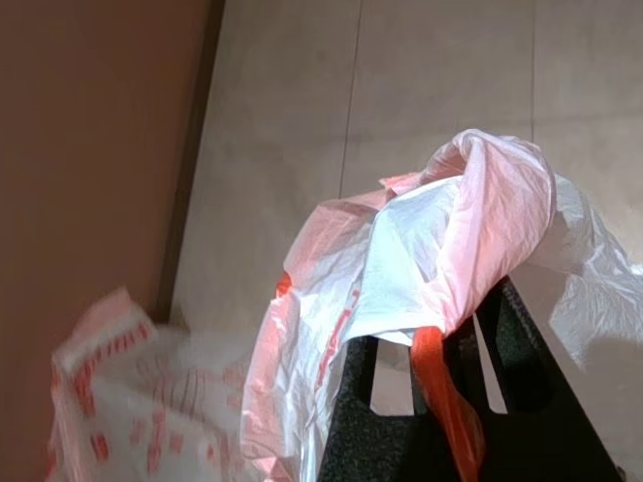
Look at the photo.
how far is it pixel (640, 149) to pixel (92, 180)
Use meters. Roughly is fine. 0.78 m
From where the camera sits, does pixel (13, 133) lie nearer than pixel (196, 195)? yes
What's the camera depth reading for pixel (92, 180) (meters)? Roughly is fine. 0.96 m
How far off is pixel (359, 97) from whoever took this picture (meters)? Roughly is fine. 1.03 m
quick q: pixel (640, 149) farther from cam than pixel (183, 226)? no
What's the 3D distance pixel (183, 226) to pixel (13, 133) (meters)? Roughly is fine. 0.35 m
